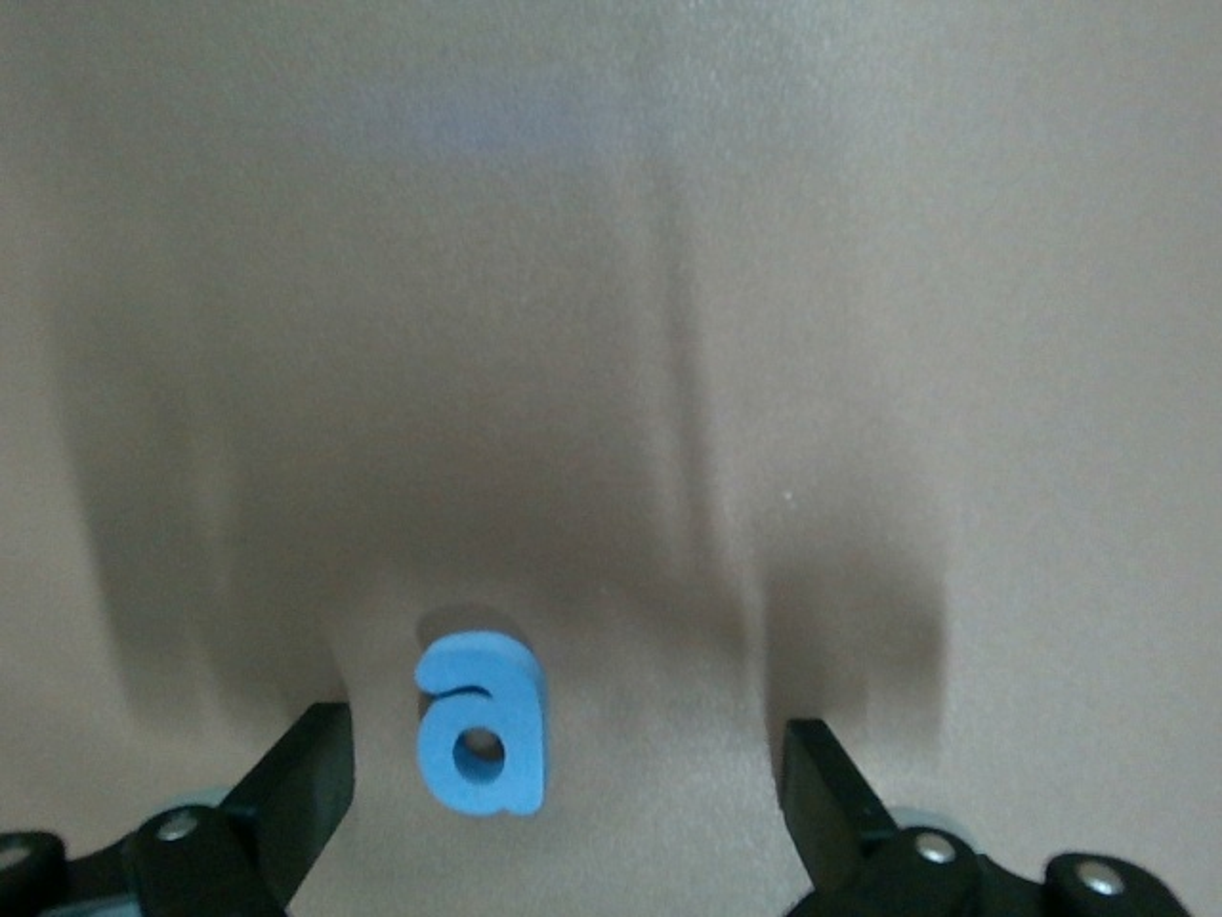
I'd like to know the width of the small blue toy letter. 0.023 m
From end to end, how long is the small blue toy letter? 0.034 m
